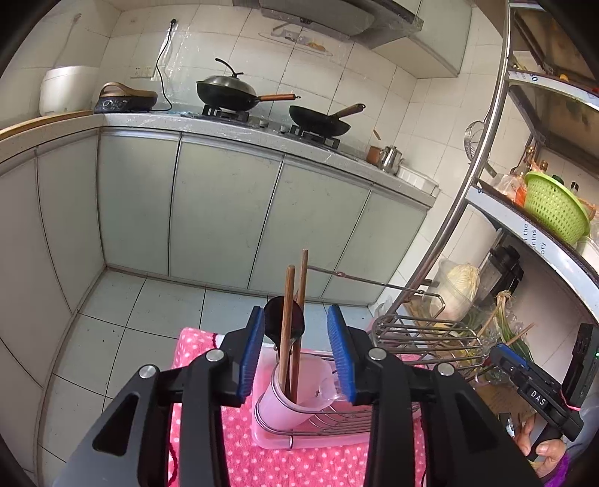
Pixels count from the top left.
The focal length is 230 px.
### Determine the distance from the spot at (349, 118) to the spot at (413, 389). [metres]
1.496

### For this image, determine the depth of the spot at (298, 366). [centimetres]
20.0

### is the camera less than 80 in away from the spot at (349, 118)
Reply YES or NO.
YES.

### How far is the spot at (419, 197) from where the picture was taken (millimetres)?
982

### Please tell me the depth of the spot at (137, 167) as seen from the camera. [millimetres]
684

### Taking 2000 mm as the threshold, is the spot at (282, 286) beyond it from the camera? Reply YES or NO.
NO.

